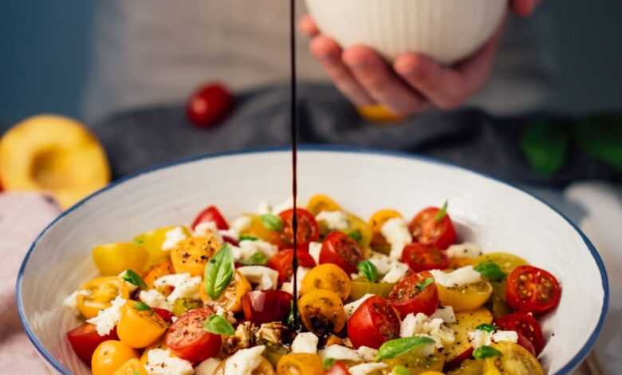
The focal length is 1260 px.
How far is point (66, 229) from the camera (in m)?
0.68
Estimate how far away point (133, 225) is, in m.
0.72
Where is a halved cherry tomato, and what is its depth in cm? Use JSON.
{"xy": [193, 337], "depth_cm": 59.4}
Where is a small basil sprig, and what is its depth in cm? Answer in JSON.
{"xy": [401, 346], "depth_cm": 57.7}
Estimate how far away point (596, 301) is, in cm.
60.3
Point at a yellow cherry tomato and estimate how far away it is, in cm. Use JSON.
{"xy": [465, 295], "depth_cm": 63.8}
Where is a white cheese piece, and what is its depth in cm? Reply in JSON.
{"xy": [456, 277], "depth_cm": 64.6}
